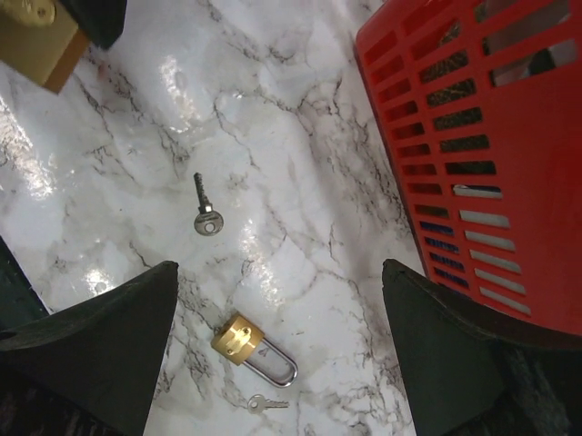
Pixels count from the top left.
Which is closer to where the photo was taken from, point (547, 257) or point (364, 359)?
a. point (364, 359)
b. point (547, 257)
b.
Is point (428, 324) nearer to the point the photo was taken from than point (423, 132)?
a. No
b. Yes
b.
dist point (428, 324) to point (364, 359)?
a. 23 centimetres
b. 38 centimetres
a.
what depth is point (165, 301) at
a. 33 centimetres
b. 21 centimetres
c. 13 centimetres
c.
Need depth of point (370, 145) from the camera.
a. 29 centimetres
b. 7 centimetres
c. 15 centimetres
a.
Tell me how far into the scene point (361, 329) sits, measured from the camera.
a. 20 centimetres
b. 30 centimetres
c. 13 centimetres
b.
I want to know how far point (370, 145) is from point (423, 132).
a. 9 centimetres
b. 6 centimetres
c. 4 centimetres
b.
